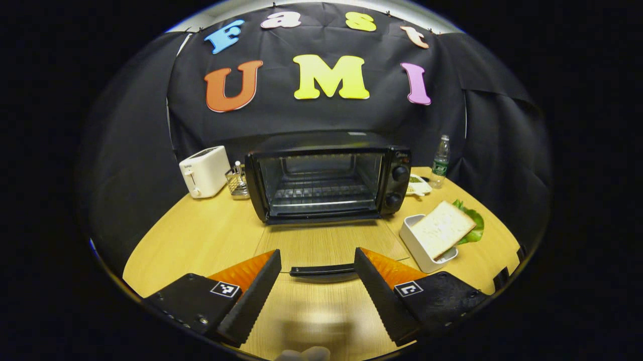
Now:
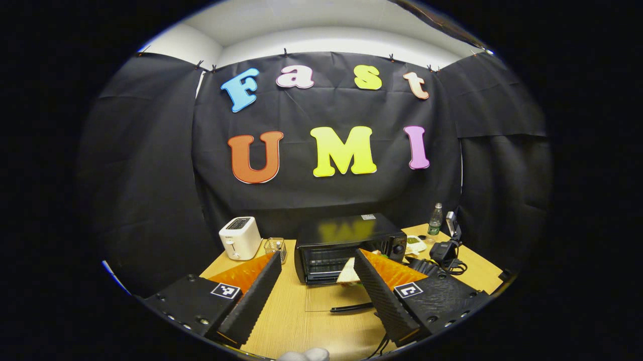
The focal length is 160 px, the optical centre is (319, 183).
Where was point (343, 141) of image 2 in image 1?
[331, 67]
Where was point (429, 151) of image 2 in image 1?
[430, 90]
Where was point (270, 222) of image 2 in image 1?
[242, 152]
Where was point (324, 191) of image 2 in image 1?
[307, 115]
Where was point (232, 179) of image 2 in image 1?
[205, 111]
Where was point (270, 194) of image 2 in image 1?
[244, 120]
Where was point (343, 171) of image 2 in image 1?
[330, 94]
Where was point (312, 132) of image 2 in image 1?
[295, 59]
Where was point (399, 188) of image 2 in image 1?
[395, 121]
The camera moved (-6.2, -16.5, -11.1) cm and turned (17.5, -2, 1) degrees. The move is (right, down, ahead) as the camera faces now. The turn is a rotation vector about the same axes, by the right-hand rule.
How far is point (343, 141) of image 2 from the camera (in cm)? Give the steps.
Same point in image 1: (331, 67)
Lens distortion: too large to triangulate
Depth by eye ≈ 81.9 cm
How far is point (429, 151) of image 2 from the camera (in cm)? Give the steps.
Same point in image 1: (430, 90)
Lens distortion: too large to triangulate
Depth by eye ≈ 81.8 cm
